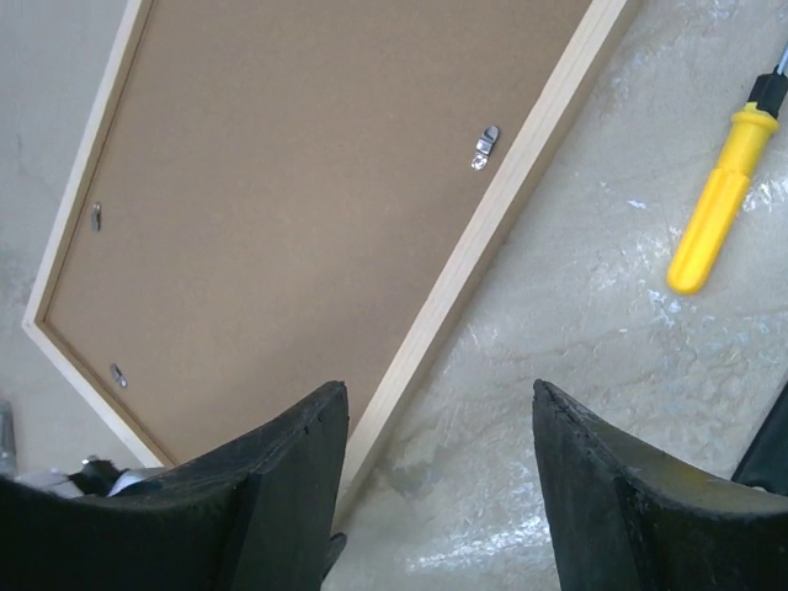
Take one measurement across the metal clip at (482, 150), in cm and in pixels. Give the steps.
Physical size: about 2.5 cm
Opposite edges: (474, 169), (494, 125)
Size in pixels = sqrt((494 - 474)^2 + (169 - 125)^2) = 48 px
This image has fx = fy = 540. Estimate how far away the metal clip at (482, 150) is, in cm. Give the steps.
Depth = focal length * physical size / size in pixels = 540 * 2.5 / 48 = 28.1 cm
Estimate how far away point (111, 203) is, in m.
0.420
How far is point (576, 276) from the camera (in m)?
0.273
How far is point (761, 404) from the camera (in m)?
0.240
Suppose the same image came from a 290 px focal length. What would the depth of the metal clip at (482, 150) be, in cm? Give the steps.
Depth = focal length * physical size / size in pixels = 290 * 2.5 / 48 = 15.1 cm
